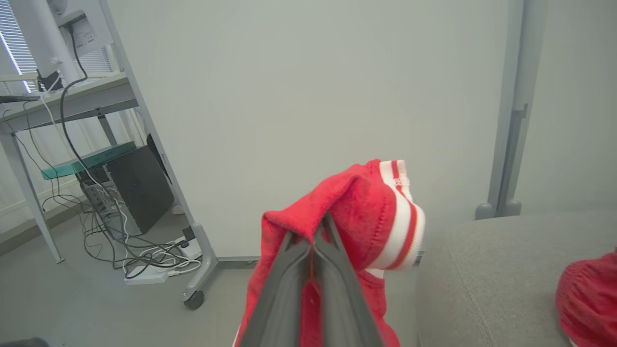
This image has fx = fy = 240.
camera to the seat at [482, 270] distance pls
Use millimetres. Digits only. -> 333
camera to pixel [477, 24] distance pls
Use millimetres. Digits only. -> 499
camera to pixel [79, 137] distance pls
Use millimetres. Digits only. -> 2254
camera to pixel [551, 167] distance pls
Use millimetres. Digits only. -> 601
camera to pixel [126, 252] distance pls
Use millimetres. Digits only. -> 1250
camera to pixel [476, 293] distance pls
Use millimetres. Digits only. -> 312
